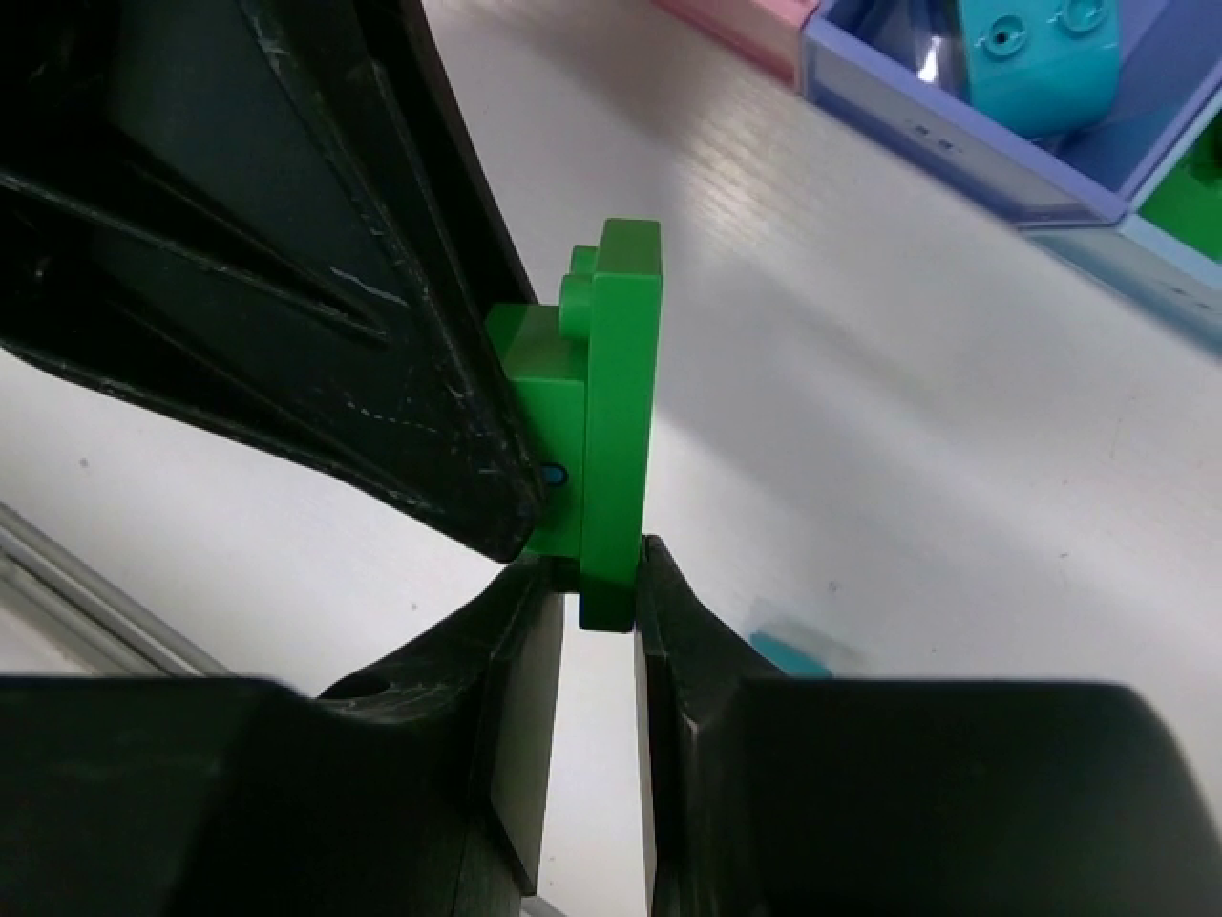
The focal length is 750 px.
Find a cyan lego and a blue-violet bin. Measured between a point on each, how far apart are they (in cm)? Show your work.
Cyan lego: pixel (1032, 48), depth ≈ 17.1 cm
Blue-violet bin: pixel (955, 125), depth ≈ 15.1 cm
Difference in the image plane ≈ 3.7 cm
Depth difference = 17.1 − 15.1 = 2.0 cm
Straight-line distance = √(difference in the image plane² + depth difference²) = √(3.7² + 2.0²) = 4.2 cm
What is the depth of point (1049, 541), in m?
0.24
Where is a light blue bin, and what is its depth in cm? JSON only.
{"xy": [1175, 249], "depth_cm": 14.7}
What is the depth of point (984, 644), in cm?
25.3
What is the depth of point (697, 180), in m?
0.23
